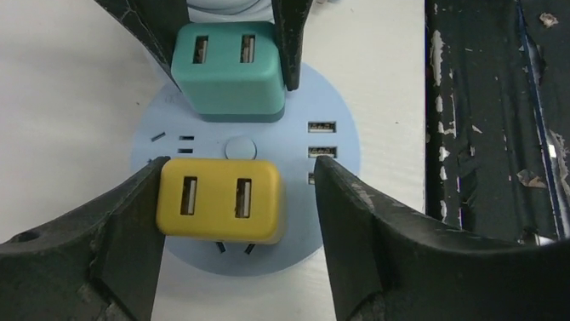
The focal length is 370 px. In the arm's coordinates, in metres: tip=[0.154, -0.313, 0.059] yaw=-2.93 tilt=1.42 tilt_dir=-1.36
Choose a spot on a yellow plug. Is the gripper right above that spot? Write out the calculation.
Yellow plug: at (221, 197)
Spot straight below the gripper: (246, 203)
Error right in the image ≈ -0.007 m
Error up in the image ≈ -0.022 m
Image right, in the arm's axes = (cos(yaw), sin(yaw)) = (cos(-2.93), sin(-2.93)) = (-0.978, -0.210)
Image up, in the arm's axes = (-sin(yaw), cos(yaw)) = (0.210, -0.978)
Move = error right × image right + error up × image up = -0.007 × (-0.978, -0.210) + (-0.022) × (0.210, -0.978) = (0.002, 0.023) m
Goal = tip + move = (0.154, -0.313) + (0.002, 0.023) = (0.156, -0.290) m
Distance to move = √(0.002² + 0.023²) = 0.023 m
Lined up (within 0.02 m)? 0.023 ≥ 0.02, so no
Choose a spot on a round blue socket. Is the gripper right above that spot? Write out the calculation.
Round blue socket: at (314, 129)
Spot straight below the gripper: (246, 203)
Error right in the image ≈ 0.032 m
Error up in the image ≈ 0.022 m
Image right, in the arm's axes = (cos(yaw), sin(yaw)) = (cos(-2.93), sin(-2.93)) = (-0.978, -0.210)
Image up, in the arm's axes = (-sin(yaw), cos(yaw)) = (0.210, -0.978)
Move = error right × image right + error up × image up = 0.032 × (-0.978, -0.210) + 0.022 × (0.210, -0.978) = (-0.027, -0.028) m
Goal = tip + move = (0.154, -0.313) + (-0.027, -0.028) = (0.127, -0.341) m
Distance to move = √((-0.027)² + (-0.028)²) = 0.039 m
Lined up (within 0.02 m)? 0.039 ≥ 0.02, so no
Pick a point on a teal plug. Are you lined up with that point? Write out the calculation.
Teal plug: at (226, 60)
Spot straight below the gripper: (246, 203)
Error right in the image ≈ -0.006 m
Error up in the image ≈ 0.026 m
Image right, in the arm's axes = (cos(yaw), sin(yaw)) = (cos(-2.93), sin(-2.93)) = (-0.978, -0.210)
Image up, in the arm's axes = (-sin(yaw), cos(yaw)) = (0.210, -0.978)
Move = error right × image right + error up × image up = -0.006 × (-0.978, -0.210) + 0.026 × (0.210, -0.978) = (0.011, -0.024) m
Goal = tip + move = (0.154, -0.313) + (0.011, -0.024) = (0.165, -0.337) m
Distance to move = √(0.011² + (-0.024)²) = 0.026 m
Lined up (within 0.02 m)? 0.026 ≥ 0.02, so no
